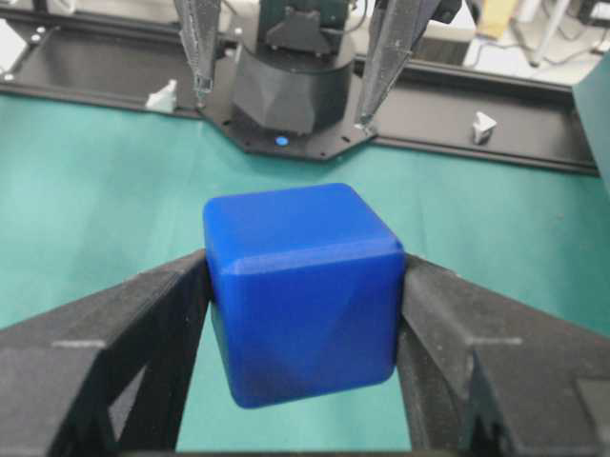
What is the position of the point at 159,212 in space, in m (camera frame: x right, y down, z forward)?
(-0.129, -0.023, 0.566)

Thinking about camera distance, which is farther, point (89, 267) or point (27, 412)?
point (89, 267)

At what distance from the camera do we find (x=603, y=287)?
0.585 metres

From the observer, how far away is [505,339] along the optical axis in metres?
0.090

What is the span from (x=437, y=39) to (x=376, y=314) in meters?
0.811

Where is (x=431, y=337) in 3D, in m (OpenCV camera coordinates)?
(0.022, 0.017, 0.105)

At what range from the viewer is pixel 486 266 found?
0.581 meters

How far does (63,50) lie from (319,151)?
1.045 feet

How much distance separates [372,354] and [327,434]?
340mm

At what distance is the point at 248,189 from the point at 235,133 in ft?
0.210

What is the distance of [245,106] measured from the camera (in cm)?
63.6

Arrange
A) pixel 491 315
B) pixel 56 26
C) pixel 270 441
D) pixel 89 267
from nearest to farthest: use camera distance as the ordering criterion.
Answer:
1. pixel 491 315
2. pixel 270 441
3. pixel 89 267
4. pixel 56 26

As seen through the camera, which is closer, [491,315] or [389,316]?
[491,315]

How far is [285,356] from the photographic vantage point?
0.133 metres

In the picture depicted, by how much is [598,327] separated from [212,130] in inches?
16.35

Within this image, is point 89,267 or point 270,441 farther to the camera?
point 89,267

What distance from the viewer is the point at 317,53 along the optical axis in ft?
1.979

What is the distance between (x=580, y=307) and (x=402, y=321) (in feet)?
1.629

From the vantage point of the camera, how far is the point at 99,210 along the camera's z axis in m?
0.558

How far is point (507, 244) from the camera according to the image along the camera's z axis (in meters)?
0.602

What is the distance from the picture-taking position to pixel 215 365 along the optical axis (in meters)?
0.478

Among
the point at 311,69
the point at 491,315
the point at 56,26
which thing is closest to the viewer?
the point at 491,315

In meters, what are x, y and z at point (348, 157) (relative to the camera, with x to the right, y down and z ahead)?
(0.049, -0.084, 0.647)
